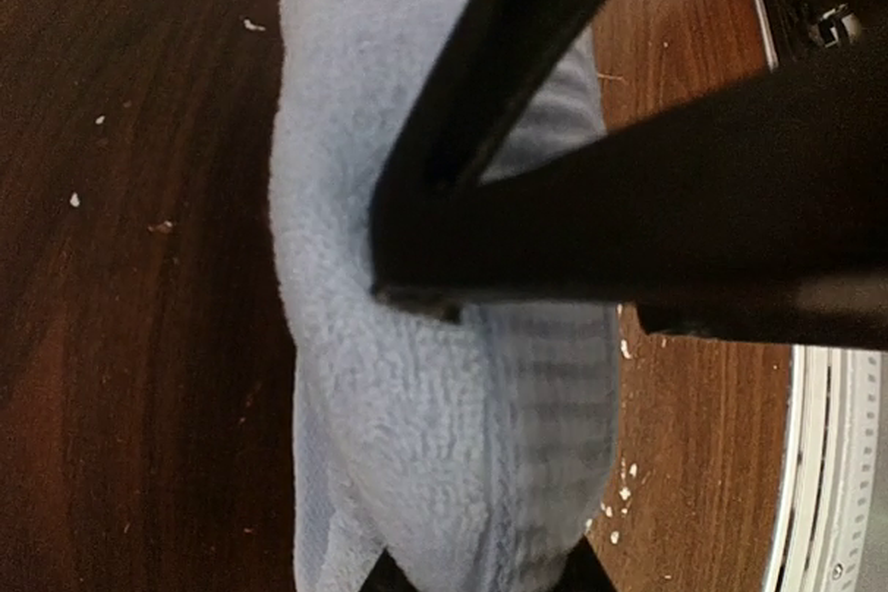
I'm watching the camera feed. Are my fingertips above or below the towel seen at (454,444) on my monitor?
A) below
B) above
A
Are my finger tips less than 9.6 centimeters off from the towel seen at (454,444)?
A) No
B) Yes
B
